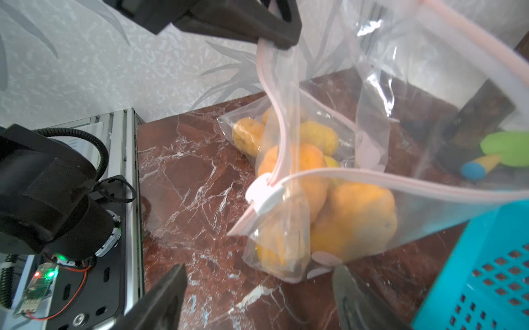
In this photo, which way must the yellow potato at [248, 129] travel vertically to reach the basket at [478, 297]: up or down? Down.
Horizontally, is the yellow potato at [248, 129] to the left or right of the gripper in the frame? Left.
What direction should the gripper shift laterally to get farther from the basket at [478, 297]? Left.
